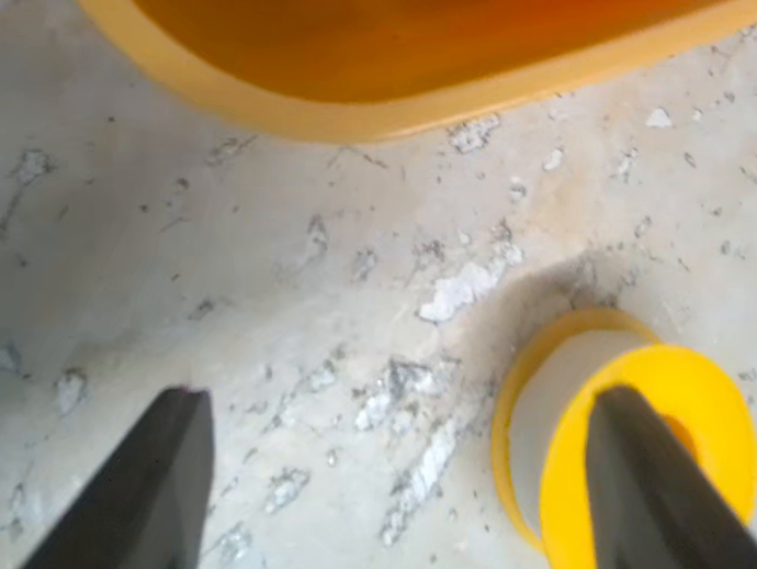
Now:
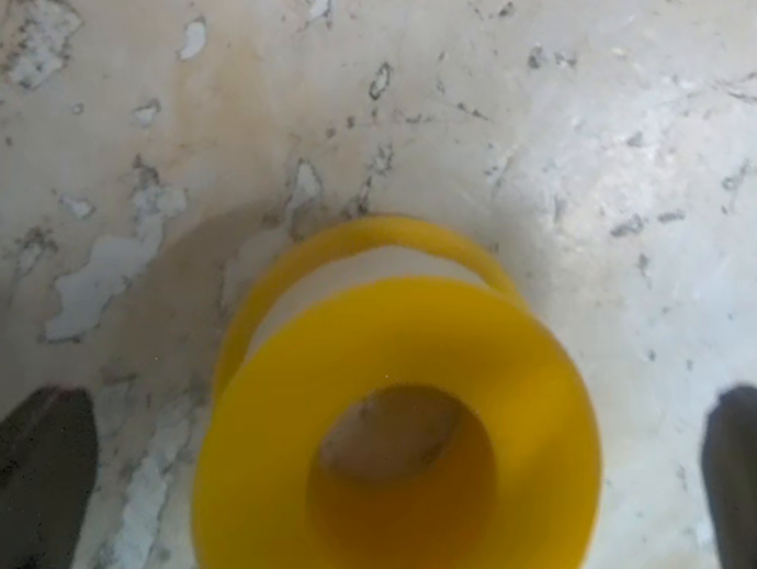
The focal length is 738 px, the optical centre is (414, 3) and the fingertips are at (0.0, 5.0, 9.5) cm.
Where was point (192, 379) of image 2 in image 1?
[490, 376]
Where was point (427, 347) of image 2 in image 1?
[693, 396]
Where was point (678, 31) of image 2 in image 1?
out of view
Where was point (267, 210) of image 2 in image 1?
[562, 282]
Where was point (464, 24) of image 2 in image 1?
[694, 211]
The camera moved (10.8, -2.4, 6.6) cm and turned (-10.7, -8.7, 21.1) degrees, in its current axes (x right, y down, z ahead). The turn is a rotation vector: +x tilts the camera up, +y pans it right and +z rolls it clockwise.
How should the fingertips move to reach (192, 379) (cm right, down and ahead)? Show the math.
Same point in image 1: (490, 376)
Lens distortion: small
Without the rotation = (490, 376) rotated by (10.7, 8.7, -21.1) degrees = (697, 160)
Shift in x = 697 - 192 = 505 px
Pixels from centre = 697 - 414 = 283 px
Depth = (focal length * move right - pixels from centre * move ahead) / shift = (738 * 10.8 - 283 * 6.6) / 505 = (7970.4 - 1867.8) / 505 = 6102.6 / 505 = 12.1 cm
Right of the camera: about -3.6 cm
Down from the camera: about 5.8 cm
Offset = (right, down, depth) - fingertips = (-3.6, 5.8, 12.1) - (0.0, 5.0, 9.5) = (-3.6, 0.8, 2.6) cm
If I closed now, would that point be between the fingertips? no
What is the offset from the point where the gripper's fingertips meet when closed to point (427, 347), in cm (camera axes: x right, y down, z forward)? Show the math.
Same point in image 1: (693, 396)
Lens distortion: small
Without the rotation = (693, 396) rotated by (10.7, 8.7, -21.1) degrees = (908, 115)
Shift in x = 908 - 427 = 481 px
Pixels from centre = 908 - 414 = 494 px
Depth = (focal length * move right - pixels from centre * move ahead) / shift = (738 * 10.8 - 494 * 6.6) / 481 = (7970.4 - 3260.4) / 481 = 4710 / 481 = 9.8 cm
Right of the camera: about 0.2 cm
Down from the camera: about 4.3 cm
Offset = (right, down, depth) - fingertips = (0.2, 4.3, 9.8) - (0.0, 5.0, 9.5) = (0.2, -0.7, 0.3) cm
If I closed now, would that point be between the fingertips? maybe
